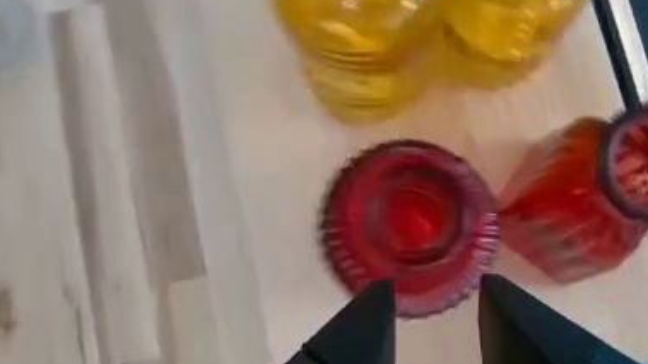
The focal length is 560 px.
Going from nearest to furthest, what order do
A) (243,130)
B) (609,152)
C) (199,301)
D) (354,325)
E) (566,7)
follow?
1. (354,325)
2. (609,152)
3. (566,7)
4. (243,130)
5. (199,301)

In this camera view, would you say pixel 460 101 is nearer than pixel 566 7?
No

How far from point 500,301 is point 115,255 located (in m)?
0.384

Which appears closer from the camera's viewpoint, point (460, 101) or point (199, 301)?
point (460, 101)

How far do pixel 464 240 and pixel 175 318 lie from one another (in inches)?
11.92

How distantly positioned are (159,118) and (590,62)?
0.312 meters

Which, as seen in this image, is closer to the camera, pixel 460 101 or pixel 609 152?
pixel 609 152

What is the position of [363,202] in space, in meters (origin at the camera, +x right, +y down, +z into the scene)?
(0.013, 0.006, 0.172)

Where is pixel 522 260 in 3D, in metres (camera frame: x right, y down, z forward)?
(0.094, 0.037, 0.253)

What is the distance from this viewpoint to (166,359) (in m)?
0.409

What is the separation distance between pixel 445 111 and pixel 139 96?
26.9 cm

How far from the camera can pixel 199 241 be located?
1.385 feet

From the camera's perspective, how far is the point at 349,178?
0.583ft

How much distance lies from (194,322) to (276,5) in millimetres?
280

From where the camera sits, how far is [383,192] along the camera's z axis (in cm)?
17.0

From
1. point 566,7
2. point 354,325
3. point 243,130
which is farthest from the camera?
point 243,130

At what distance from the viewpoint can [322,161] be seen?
27.3cm

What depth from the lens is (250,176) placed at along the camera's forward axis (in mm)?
276

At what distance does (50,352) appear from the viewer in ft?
1.371

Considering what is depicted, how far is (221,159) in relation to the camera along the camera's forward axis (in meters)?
0.432

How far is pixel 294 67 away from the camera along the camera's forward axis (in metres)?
0.283

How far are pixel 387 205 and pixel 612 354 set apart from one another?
10.4 centimetres

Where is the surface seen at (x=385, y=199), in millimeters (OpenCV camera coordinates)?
(19, 5, 169)
